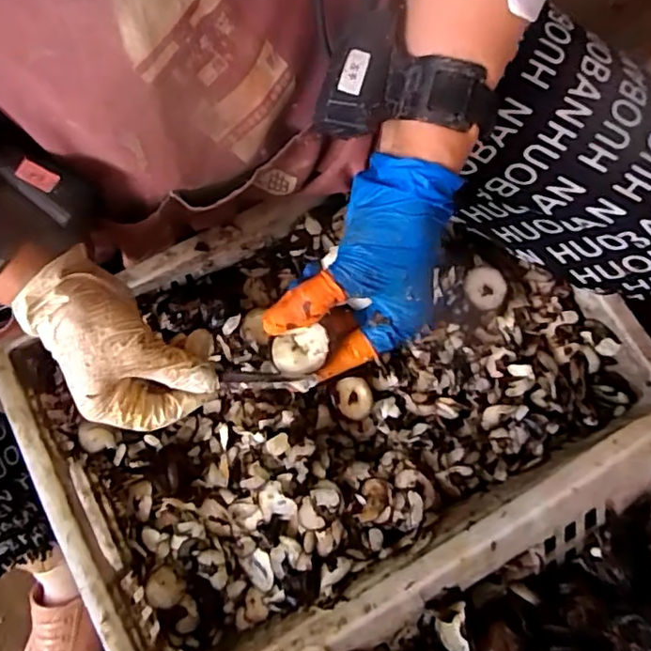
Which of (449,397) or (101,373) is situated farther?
(449,397)

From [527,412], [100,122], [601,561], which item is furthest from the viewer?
[527,412]

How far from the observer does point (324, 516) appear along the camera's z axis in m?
0.492

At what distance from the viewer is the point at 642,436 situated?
0.403 meters

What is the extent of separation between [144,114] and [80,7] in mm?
65

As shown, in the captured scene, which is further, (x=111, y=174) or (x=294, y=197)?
(x=294, y=197)

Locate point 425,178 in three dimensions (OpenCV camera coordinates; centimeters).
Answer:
(5.3, -8.1, 32.0)

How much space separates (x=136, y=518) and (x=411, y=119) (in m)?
0.407

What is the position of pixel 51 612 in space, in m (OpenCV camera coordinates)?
(-0.274, 0.280, 0.596)

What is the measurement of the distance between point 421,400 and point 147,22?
0.373m

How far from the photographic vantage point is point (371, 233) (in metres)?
0.328

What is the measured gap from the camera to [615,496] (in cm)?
43.1

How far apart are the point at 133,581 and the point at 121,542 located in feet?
0.106

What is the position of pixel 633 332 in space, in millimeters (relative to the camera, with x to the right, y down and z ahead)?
(243, 2, 502)

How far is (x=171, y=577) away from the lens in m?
0.510

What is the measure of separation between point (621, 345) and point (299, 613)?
1.080 feet

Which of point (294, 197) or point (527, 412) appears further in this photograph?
point (527, 412)

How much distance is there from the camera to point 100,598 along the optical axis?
1.426 ft

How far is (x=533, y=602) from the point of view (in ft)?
1.412

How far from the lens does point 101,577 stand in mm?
440

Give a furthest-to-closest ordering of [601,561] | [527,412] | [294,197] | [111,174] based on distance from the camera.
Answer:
1. [527,412]
2. [294,197]
3. [601,561]
4. [111,174]

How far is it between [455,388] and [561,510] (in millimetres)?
142

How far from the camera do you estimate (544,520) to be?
39.5cm
